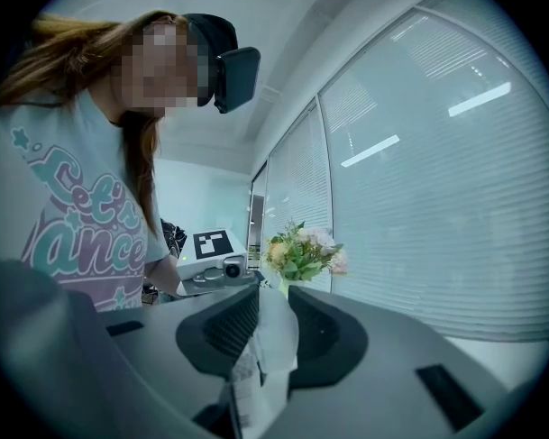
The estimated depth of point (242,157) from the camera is 2645 mm.
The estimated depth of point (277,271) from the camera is 339 mm.
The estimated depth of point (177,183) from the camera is 2205 mm.
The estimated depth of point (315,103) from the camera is 948 mm.
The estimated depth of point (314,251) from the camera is 315 mm.
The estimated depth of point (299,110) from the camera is 1159 mm.
